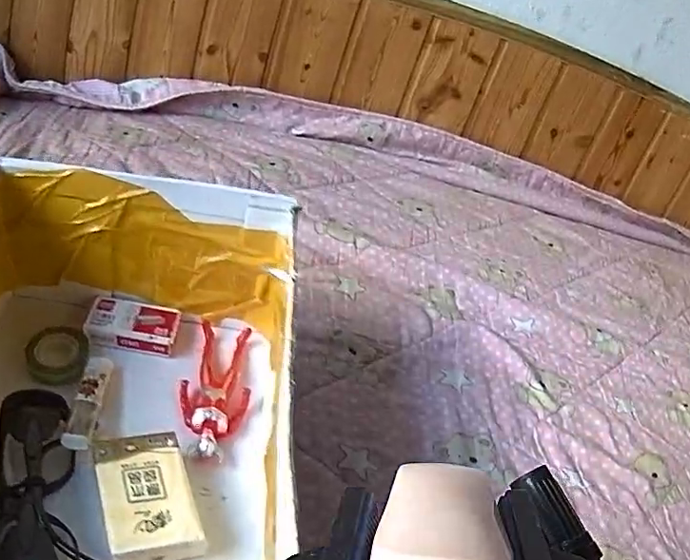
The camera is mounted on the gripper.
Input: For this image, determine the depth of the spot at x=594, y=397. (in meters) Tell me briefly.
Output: From the viewpoint of this photo, the spot at x=594, y=397 is 0.492 m away.
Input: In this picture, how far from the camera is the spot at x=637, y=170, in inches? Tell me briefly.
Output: The spot at x=637, y=170 is at a depth of 31.3 in.
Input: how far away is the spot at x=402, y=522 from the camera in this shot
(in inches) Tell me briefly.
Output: Measured from the camera, the spot at x=402, y=522 is 3.7 in away.
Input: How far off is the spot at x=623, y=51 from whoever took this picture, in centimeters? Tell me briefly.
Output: The spot at x=623, y=51 sits 69.4 cm from the camera.
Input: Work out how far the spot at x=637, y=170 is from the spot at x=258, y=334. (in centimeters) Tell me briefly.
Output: Measured point to point, the spot at x=637, y=170 and the spot at x=258, y=334 are 64.8 cm apart.
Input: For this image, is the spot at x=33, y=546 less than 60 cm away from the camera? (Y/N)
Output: Y.
